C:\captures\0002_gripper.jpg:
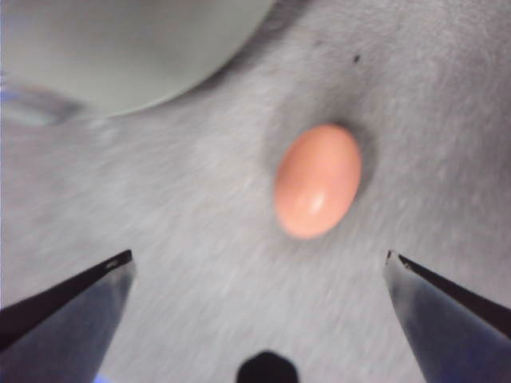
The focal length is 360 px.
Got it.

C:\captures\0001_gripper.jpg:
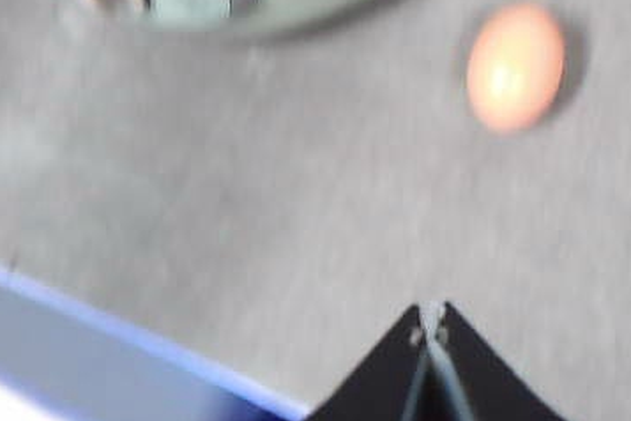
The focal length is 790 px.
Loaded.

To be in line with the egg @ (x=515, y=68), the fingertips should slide 3.8 centimetres to the right.
